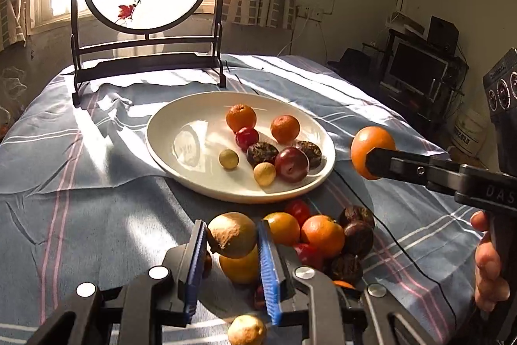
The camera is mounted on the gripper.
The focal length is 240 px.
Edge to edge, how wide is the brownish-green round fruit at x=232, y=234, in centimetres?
The brownish-green round fruit at x=232, y=234 measures 2.2 centimetres across.
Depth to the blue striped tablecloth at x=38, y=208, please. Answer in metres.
The camera is separated from the blue striped tablecloth at x=38, y=208 by 0.207 metres.
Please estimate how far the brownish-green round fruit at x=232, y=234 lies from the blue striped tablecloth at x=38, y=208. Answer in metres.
Taking depth into account, the brownish-green round fruit at x=232, y=234 and the blue striped tablecloth at x=38, y=208 are 0.242 metres apart.
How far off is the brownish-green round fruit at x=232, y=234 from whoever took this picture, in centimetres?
The camera sees the brownish-green round fruit at x=232, y=234 at a depth of 11.1 centimetres.
